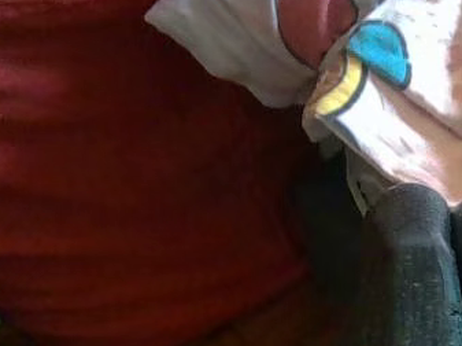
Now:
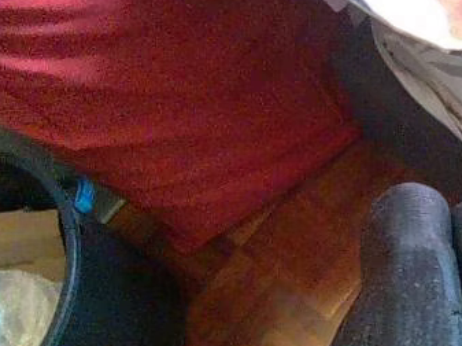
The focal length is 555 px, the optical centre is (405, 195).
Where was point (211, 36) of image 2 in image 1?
[159, 146]
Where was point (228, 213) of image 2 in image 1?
out of view
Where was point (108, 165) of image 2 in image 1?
out of view
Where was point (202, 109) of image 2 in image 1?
[128, 226]
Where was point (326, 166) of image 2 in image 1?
[263, 307]
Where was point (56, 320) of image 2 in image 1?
out of view
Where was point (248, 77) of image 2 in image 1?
[193, 197]
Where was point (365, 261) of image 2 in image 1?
on the gripper
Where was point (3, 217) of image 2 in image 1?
out of view
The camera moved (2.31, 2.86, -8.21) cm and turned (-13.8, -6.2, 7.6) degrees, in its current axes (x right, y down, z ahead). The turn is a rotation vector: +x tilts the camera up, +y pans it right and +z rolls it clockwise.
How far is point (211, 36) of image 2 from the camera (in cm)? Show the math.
Same point in image 1: (159, 146)
Lens distortion: small
Corrected for the turn = (159, 146) rotated by (13.8, 6.2, -7.6) degrees = (206, 41)
Shift in x = 206 − 211 = -5 px, too small to triangulate
Estimated depth ≈ 58.0 cm
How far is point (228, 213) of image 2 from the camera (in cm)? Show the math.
Same point in image 1: out of view, so can't triangulate
Estimated depth ≈ 81.0 cm
